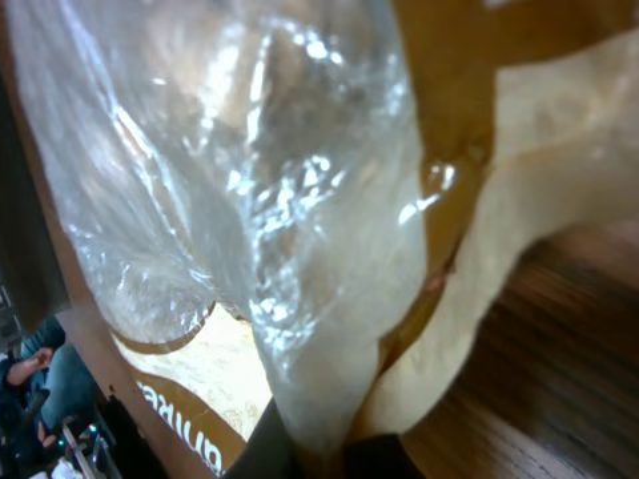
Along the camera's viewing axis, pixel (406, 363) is 0.099 metres out.
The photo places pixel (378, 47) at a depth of 0.082 metres.
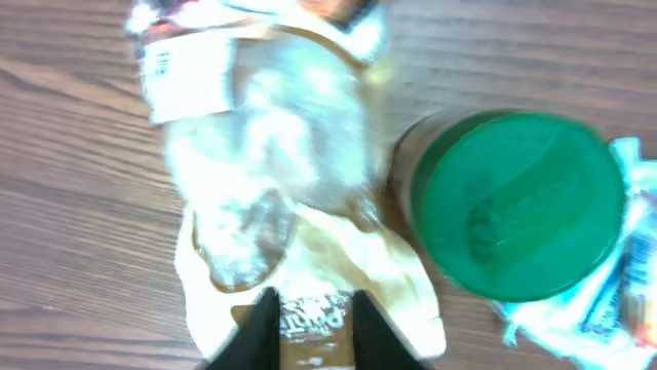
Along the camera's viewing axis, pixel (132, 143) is 0.202 metres out.
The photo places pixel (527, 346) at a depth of 0.210 metres.
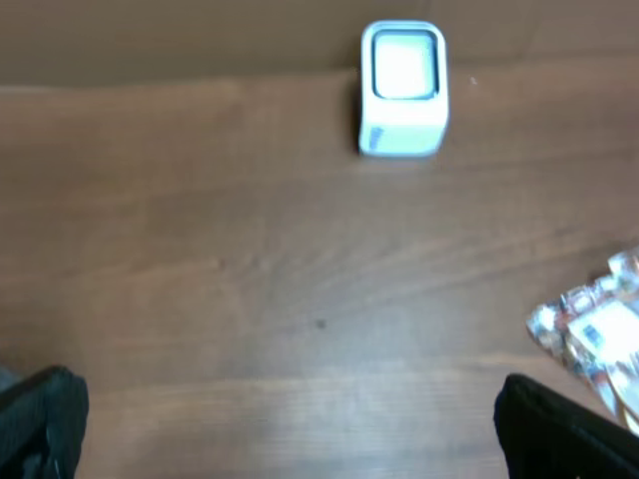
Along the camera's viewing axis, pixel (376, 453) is 0.370 metres out.
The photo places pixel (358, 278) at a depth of 0.439 metres.
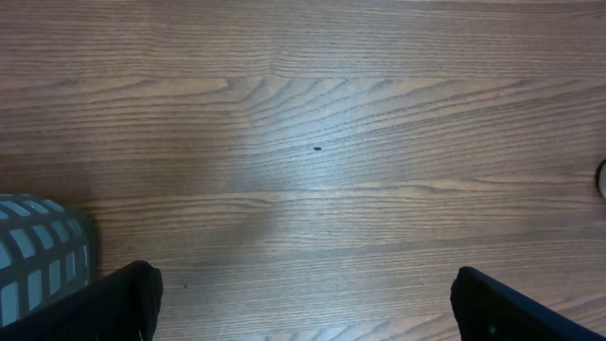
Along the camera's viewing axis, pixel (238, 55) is 0.329 metres out.
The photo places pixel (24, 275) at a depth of 0.195 metres.
